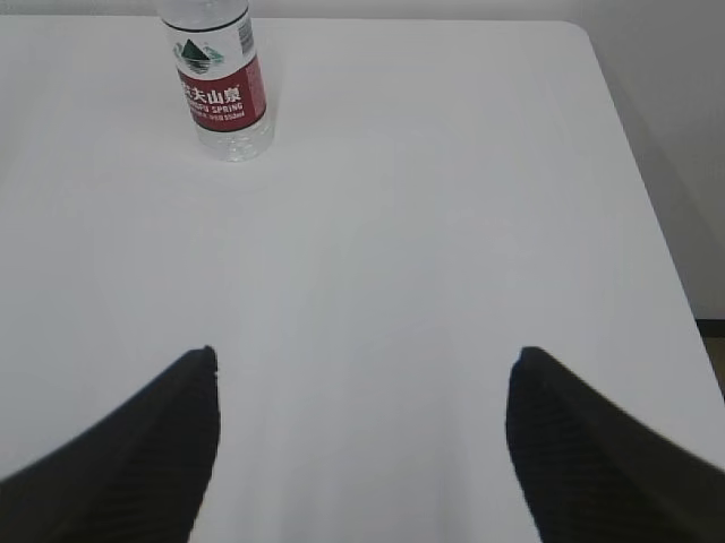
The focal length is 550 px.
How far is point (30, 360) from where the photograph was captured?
371 mm

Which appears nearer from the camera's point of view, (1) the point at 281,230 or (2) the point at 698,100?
(1) the point at 281,230

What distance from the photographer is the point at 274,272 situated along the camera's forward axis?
0.413 metres

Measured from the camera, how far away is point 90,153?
1.619 ft

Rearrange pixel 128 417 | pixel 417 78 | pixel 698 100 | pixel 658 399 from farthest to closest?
pixel 698 100 → pixel 417 78 → pixel 658 399 → pixel 128 417

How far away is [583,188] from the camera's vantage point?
1.512 ft

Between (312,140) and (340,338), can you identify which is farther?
(312,140)

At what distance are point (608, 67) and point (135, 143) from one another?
54.4 cm

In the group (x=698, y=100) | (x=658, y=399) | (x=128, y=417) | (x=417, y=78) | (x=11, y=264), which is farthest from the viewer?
(x=698, y=100)

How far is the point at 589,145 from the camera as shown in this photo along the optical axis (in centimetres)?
49.3

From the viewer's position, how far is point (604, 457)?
7.8cm

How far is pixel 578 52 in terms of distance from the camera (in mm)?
583

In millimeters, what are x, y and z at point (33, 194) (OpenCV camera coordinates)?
(-274, -47, 464)

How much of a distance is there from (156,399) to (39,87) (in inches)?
22.42

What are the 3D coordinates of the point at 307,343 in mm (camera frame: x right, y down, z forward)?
(-39, 62, 375)

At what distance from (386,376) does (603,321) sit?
0.154 metres

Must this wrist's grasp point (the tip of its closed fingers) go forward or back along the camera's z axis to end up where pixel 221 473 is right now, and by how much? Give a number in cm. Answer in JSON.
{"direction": "forward", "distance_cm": 20.2}

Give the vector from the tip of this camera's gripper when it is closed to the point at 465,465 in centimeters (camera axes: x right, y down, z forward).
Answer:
(5.9, 9.9, 20.3)

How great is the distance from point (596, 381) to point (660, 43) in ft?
1.557

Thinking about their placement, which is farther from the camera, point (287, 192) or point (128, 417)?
point (287, 192)

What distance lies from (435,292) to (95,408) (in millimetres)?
234

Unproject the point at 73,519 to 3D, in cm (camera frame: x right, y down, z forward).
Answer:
(-3.2, 3.0, 6.2)

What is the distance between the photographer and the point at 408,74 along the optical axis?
1.847 ft

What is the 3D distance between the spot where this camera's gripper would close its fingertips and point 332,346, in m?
0.256

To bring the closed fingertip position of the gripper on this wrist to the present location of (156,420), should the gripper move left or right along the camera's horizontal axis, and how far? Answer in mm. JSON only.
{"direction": "left", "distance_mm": 31}

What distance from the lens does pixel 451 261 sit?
0.416 metres

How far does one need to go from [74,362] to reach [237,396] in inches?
4.47
